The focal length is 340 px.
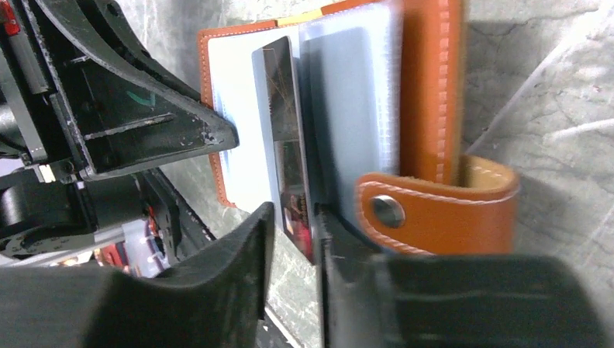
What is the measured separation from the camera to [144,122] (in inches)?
7.24

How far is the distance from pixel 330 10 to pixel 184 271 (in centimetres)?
9.9

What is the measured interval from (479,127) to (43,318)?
0.10 meters

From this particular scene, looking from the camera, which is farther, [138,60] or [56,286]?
[138,60]

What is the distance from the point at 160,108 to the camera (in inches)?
7.22

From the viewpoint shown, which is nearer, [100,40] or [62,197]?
[100,40]

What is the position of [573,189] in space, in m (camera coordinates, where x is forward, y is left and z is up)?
(0.082, -0.066, -0.004)

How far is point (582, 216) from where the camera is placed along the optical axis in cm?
8.2

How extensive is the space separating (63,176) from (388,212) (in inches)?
6.87

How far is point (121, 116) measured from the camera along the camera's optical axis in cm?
18.6

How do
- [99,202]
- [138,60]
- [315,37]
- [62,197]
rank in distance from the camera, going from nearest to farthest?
[315,37], [138,60], [62,197], [99,202]

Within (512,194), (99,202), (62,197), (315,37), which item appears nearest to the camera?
(512,194)

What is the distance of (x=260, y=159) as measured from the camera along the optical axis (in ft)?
0.54

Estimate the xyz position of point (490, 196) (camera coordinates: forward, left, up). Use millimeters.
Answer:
(73, -40, -5)

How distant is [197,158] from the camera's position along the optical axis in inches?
10.93

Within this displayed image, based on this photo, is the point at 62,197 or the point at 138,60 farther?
the point at 62,197

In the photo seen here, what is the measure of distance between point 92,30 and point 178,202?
200 millimetres

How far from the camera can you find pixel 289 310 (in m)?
0.21

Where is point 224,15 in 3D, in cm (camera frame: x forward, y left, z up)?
(19.0, 4.7, 9.0)

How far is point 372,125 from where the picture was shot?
9.7 centimetres

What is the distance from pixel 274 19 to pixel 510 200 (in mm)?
127

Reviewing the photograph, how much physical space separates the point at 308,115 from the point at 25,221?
332 mm

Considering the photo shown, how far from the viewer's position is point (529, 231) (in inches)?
3.63
